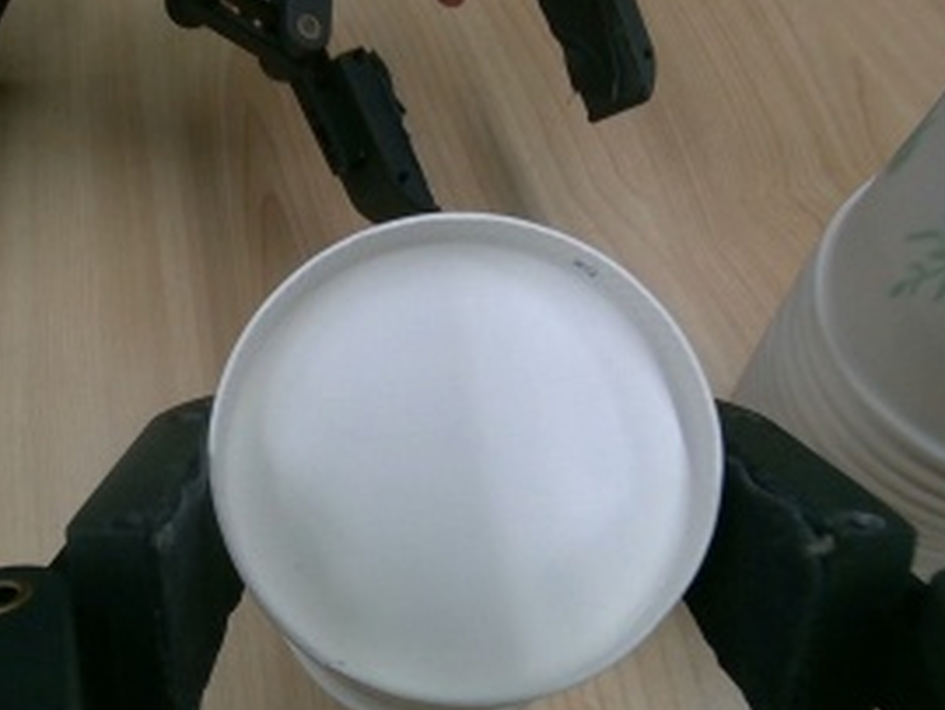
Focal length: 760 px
The estimated width of the white paper cup at (467, 445) is 0.051 m.
